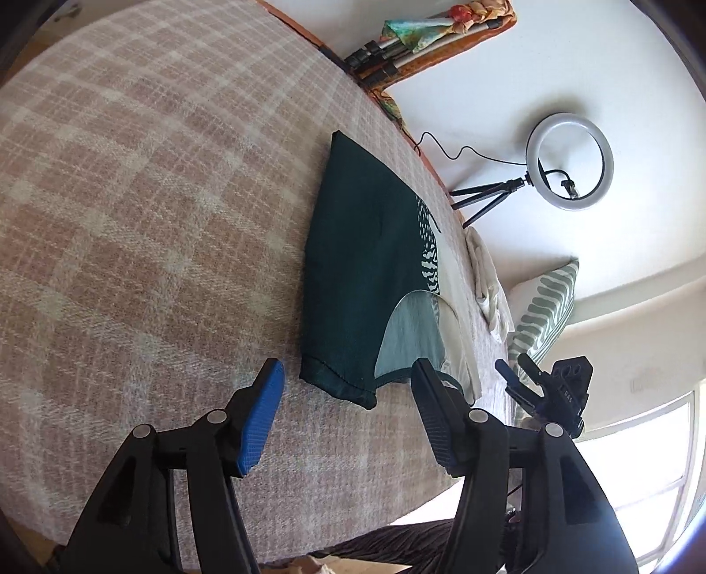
Query: Can you tell how far the spot at pixel (401, 453) is from the camera?
Result: 0.195 m.
Query: When you look at this picture and think about how far things are from the camera, which would you say is nearer, the spot at pixel (299, 181) or the spot at pixel (170, 379)?
Result: The spot at pixel (170, 379).
Query: Could you tell me how far apart the spot at pixel (227, 315) and the spot at pixel (299, 181) really are?
Result: 0.115 m.
Query: Tell me how much more distant the spot at pixel (428, 145) is than the spot at pixel (352, 157).
Result: 0.326 m.
Query: Is the spot at pixel (227, 315) nearer than 0.09 m to the camera or not?
Result: No.
Query: Please report the distance between the lens and the spot at pixel (332, 300).
Result: 0.160 m.
